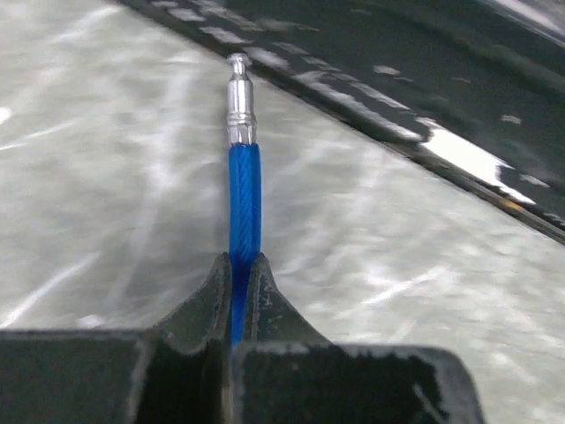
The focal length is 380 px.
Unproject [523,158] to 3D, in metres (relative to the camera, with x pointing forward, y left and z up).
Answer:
(0.160, -0.098, 0.022)

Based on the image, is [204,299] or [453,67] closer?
[204,299]

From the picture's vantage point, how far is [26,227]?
0.17 meters

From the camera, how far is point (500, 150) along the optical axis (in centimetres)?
16.1

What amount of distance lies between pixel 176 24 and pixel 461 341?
0.608ft

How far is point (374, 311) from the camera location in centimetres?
16.8

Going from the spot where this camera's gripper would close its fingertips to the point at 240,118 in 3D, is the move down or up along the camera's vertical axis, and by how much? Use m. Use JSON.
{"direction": "up", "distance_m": 0.051}

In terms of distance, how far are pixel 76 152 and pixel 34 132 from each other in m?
0.02

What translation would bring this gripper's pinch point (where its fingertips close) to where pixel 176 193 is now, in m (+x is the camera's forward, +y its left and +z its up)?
(0.021, 0.035, 0.027)

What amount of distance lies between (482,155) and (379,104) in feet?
0.15

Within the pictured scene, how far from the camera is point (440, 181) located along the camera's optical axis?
163 mm

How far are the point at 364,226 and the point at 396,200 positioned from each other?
0.02m

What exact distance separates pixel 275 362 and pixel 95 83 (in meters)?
0.18

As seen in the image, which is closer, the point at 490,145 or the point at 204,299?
the point at 204,299

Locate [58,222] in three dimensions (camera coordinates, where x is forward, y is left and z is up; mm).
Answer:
(174, 106, -5)

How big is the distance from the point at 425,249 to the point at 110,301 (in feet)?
0.47

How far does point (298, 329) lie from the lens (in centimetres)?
7.7

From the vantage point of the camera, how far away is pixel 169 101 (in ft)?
0.55

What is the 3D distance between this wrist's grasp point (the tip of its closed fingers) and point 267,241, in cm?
2.2

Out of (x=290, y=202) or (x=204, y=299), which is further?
(x=290, y=202)

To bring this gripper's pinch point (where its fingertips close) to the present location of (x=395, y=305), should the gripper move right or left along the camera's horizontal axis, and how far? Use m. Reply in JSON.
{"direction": "right", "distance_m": 0.062}

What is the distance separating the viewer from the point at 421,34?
159 mm

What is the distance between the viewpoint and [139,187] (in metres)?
0.17

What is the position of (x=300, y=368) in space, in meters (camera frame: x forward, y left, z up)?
(0.032, -0.001, -0.013)

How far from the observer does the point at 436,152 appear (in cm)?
16.2
